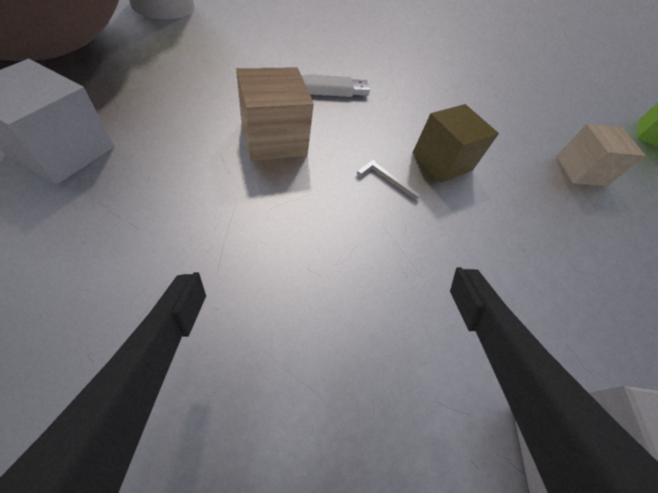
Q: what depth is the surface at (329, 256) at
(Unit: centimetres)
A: around 14.9 centimetres
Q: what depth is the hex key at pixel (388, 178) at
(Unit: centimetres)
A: around 17.9 centimetres
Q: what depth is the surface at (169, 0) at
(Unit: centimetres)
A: around 23.4 centimetres
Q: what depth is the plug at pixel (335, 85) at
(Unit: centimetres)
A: around 21.3 centimetres
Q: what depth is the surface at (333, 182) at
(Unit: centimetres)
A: around 17.5 centimetres
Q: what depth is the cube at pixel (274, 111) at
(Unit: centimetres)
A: around 15.4 centimetres
